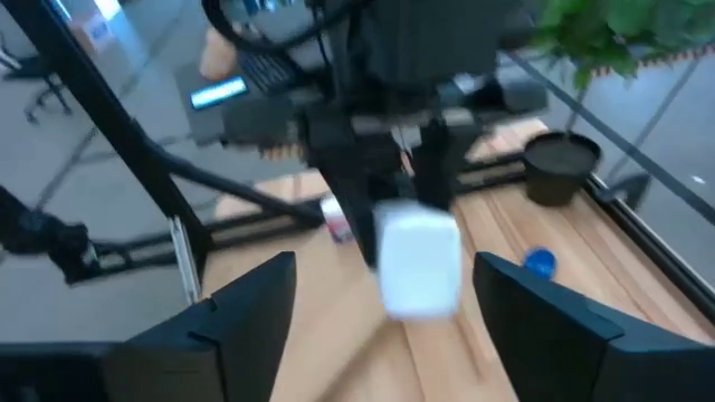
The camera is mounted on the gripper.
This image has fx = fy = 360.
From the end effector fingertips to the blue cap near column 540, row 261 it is 17.1in.
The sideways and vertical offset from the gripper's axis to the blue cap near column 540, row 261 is 9.1in to the right and 7.2in down.
